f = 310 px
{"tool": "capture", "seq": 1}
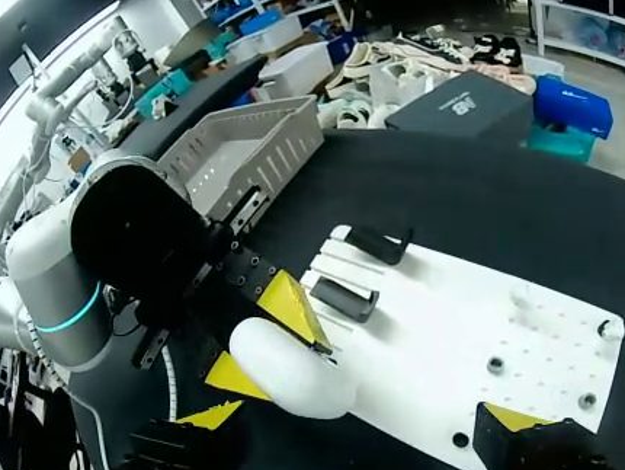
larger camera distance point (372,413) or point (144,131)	Point (144,131)
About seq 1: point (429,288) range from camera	242 millimetres
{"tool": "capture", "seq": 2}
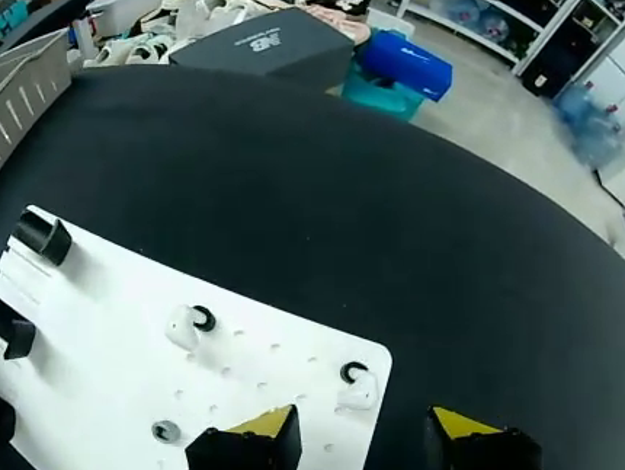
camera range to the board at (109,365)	129 millimetres
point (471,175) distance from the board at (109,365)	289 millimetres
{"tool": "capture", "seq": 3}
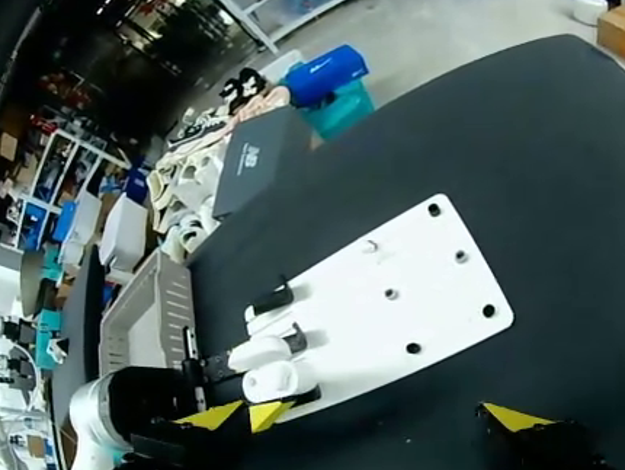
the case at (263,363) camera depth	189 millimetres
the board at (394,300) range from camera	296 millimetres
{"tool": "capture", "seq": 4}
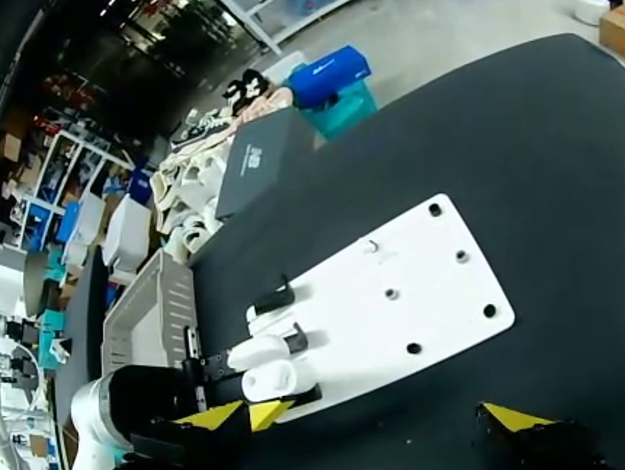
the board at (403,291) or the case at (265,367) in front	The case
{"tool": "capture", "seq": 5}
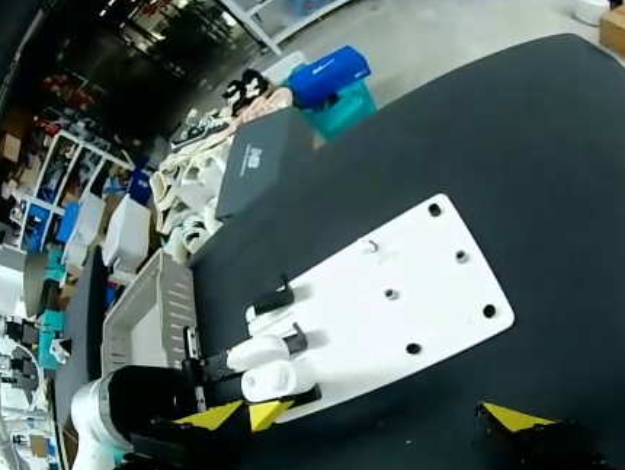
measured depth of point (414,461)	223 millimetres
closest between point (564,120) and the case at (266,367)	The case at (266,367)
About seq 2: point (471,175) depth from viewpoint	230 millimetres
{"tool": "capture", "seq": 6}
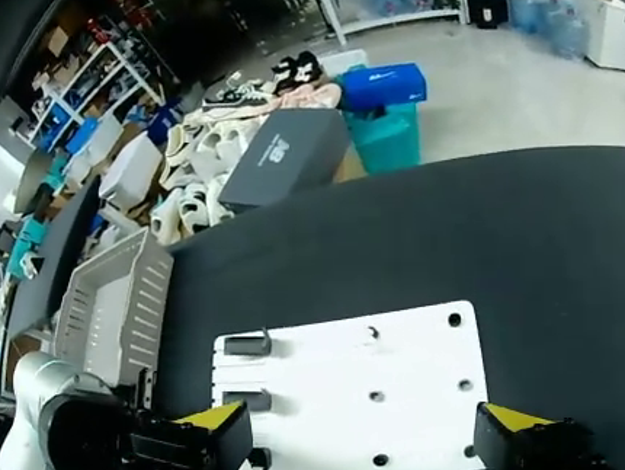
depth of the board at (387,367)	255 millimetres
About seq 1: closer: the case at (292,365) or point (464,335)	The case at (292,365)
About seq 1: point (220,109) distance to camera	1252 millimetres
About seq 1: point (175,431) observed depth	65 millimetres
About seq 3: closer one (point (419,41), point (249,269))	Point (249,269)
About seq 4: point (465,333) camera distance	242 millimetres
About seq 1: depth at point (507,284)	211 millimetres
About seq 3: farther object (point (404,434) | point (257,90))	Point (257,90)
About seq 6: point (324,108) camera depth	766 millimetres
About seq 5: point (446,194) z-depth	316 millimetres
